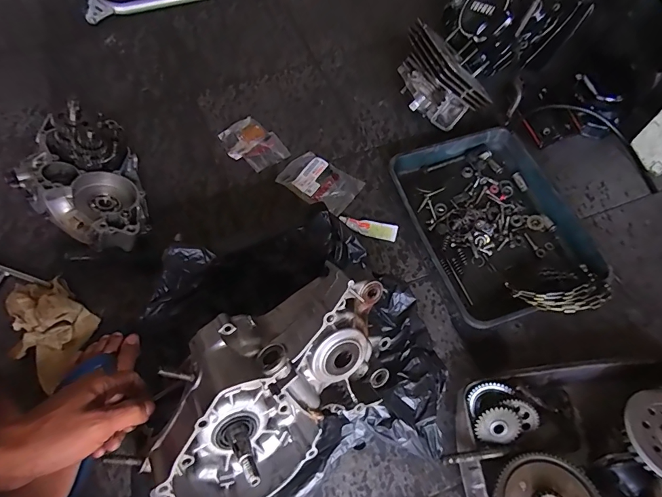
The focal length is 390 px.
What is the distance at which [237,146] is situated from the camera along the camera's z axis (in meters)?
0.788

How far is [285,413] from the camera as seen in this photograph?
1.334 ft

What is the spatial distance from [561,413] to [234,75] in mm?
903

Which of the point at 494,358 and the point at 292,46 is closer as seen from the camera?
the point at 494,358

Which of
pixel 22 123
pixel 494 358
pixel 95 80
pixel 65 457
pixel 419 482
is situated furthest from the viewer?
pixel 95 80

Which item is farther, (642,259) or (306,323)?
(642,259)

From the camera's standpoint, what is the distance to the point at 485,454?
0.514 metres

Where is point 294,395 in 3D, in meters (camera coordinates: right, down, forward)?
(-0.034, 0.137, 0.365)

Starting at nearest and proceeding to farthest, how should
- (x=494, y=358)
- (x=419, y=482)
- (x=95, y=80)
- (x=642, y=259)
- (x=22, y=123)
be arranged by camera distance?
1. (x=419, y=482)
2. (x=494, y=358)
3. (x=642, y=259)
4. (x=22, y=123)
5. (x=95, y=80)

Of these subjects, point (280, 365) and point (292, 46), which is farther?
point (292, 46)

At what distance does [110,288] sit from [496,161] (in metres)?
0.762

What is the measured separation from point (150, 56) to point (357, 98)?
50.1 cm

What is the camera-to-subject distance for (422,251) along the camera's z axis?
2.305 ft

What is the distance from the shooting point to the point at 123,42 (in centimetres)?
95.9

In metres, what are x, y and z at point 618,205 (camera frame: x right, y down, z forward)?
(0.547, -0.082, 0.742)

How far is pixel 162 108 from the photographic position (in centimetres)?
85.0

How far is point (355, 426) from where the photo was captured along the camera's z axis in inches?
17.63

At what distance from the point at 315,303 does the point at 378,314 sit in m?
0.181

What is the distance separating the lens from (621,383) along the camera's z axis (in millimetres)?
570

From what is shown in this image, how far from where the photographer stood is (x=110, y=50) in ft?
3.128

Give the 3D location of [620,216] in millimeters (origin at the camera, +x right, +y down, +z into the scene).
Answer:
(542, -59, 732)

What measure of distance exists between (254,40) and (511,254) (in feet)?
2.522

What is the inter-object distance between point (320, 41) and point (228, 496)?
944 millimetres
